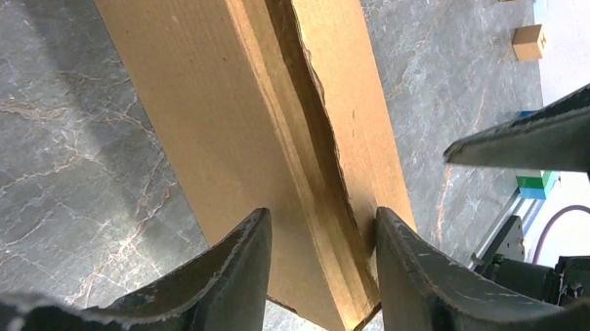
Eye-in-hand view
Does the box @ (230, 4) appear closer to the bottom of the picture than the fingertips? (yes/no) No.
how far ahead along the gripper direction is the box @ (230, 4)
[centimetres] Roughly 2.6 centimetres.
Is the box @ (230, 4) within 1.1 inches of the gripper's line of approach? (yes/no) No.
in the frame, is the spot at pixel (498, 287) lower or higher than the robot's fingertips Lower.
